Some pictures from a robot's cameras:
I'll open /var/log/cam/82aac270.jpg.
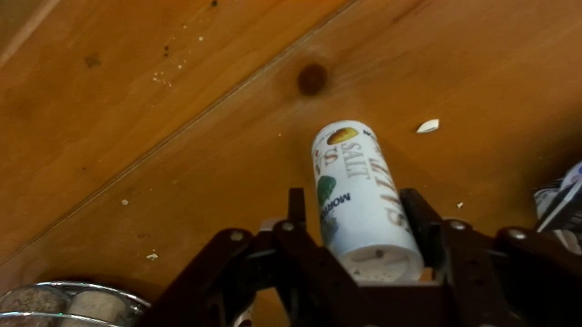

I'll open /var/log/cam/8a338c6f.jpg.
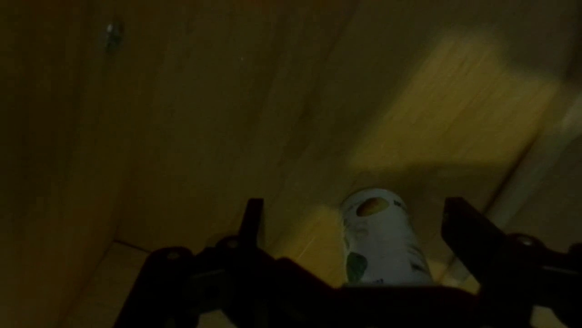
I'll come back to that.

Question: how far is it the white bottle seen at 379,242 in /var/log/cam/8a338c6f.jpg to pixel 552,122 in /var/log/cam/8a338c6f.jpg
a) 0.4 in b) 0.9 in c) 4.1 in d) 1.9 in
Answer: c

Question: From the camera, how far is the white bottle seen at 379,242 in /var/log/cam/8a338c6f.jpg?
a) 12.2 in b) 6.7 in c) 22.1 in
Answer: b

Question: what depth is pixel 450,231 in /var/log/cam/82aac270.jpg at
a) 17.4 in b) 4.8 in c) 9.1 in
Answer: b

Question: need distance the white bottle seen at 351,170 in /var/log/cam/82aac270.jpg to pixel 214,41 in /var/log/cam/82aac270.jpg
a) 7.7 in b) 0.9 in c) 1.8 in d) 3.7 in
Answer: d

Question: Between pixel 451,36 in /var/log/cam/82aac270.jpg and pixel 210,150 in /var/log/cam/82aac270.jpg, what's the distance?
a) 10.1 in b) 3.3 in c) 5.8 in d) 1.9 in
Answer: c

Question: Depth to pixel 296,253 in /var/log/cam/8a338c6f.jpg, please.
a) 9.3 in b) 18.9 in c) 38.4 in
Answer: a

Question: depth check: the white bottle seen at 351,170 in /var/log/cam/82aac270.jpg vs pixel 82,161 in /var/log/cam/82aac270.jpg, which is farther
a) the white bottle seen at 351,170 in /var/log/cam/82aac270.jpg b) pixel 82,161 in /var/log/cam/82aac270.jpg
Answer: b

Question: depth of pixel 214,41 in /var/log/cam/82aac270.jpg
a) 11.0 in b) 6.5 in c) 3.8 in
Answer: b

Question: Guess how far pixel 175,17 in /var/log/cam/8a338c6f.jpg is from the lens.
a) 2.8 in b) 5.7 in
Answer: b

